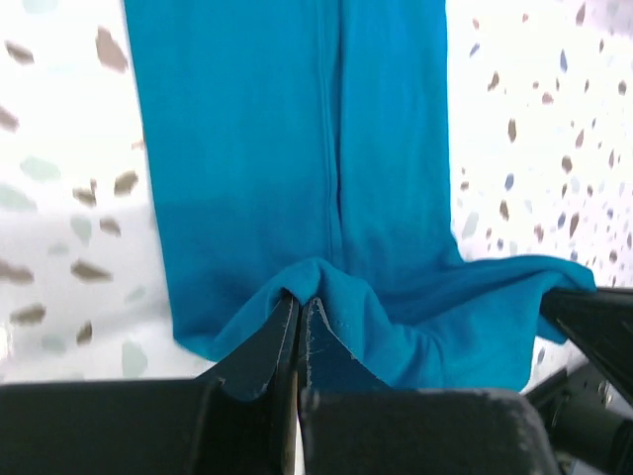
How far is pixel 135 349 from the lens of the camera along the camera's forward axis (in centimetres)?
20.3

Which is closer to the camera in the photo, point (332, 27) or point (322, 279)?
point (322, 279)

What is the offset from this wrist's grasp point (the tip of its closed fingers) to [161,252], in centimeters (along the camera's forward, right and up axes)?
(5.7, -7.8, 1.8)

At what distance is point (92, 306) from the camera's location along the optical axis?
191mm

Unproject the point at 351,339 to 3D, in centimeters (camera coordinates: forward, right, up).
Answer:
(15.6, 1.2, -4.0)

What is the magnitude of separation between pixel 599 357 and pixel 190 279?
0.695ft

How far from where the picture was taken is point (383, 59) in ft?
0.857

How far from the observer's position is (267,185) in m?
0.230

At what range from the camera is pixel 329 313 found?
0.154 metres

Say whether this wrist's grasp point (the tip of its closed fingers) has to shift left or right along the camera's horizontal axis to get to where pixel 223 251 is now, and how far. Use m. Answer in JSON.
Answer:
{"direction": "left", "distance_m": 0.049}

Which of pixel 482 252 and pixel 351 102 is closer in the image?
pixel 351 102

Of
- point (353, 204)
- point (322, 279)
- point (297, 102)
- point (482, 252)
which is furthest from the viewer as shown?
point (482, 252)

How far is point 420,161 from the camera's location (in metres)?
0.285

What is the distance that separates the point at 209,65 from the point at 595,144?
420 millimetres

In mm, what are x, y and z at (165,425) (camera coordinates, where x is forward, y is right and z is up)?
(31, -13, -15)

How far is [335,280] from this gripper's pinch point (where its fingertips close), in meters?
0.017

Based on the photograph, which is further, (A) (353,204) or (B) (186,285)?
(A) (353,204)

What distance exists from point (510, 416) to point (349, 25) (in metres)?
0.261

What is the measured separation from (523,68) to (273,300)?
1.081ft

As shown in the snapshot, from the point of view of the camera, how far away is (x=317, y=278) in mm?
150

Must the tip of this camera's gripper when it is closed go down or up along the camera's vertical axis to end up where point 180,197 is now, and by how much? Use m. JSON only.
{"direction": "up", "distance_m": 0.048}

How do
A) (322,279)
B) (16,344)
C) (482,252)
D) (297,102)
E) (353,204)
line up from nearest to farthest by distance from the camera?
(322,279) < (16,344) < (297,102) < (353,204) < (482,252)

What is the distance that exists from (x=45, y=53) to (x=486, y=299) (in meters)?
0.239

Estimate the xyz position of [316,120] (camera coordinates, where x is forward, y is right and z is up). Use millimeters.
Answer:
(243, -4, 76)

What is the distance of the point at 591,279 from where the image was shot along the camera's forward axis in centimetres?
19.1

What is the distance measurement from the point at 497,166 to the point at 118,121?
0.967 feet

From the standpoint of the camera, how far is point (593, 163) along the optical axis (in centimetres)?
42.1
